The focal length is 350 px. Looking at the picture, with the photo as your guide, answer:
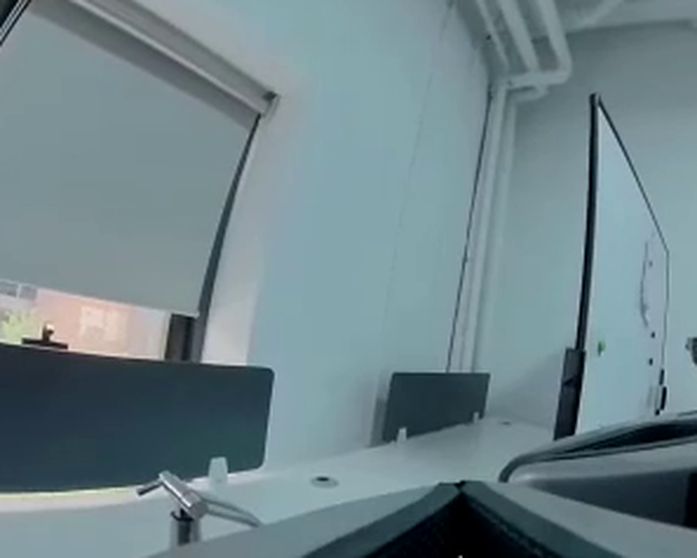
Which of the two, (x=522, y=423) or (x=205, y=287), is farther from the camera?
(x=522, y=423)

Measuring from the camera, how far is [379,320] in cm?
121.4

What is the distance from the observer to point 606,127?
0.637 m

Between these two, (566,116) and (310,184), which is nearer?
(310,184)

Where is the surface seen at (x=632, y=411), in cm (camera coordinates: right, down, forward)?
(81.5, 39.5, 76.9)

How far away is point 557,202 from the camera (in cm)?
166.8

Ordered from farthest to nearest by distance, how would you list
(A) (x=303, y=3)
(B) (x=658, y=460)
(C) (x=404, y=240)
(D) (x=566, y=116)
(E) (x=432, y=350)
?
1. (D) (x=566, y=116)
2. (E) (x=432, y=350)
3. (C) (x=404, y=240)
4. (A) (x=303, y=3)
5. (B) (x=658, y=460)

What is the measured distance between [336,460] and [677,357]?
154.1 centimetres

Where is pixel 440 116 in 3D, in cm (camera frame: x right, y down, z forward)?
(36.7, -72.8, 147.2)

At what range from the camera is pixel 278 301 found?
0.928m

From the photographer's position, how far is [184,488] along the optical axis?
0.720 ft

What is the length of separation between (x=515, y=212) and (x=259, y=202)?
1417 mm

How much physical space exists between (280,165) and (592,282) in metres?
0.814

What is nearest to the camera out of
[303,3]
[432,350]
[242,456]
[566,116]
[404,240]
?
[242,456]

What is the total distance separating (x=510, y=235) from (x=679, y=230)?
903mm

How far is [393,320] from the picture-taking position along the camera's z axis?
4.176ft

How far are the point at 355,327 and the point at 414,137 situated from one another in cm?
77.4

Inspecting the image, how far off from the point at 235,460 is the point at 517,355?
140.0 cm

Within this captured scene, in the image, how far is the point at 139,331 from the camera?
968 millimetres

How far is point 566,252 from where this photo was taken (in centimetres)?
157.5

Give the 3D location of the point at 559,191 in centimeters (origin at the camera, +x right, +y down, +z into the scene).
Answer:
(111.5, -51.4, 167.6)

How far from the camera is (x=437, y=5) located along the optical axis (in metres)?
1.439

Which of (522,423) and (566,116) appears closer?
(522,423)
